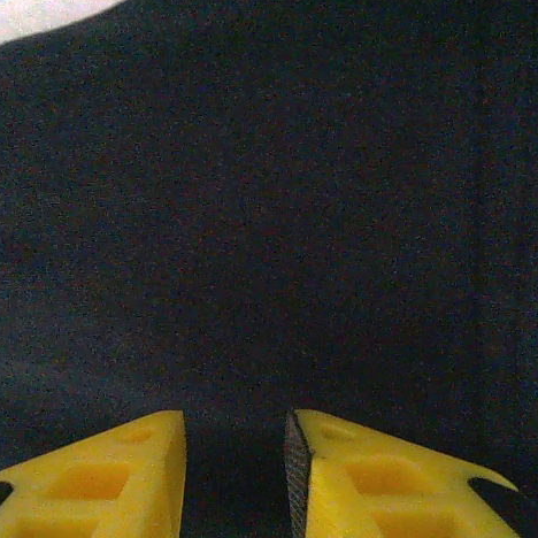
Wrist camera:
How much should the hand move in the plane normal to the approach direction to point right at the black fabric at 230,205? Left 1 mm and up 41 mm.
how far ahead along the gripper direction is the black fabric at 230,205 25 mm.
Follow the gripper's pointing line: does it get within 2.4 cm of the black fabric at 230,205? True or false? False.
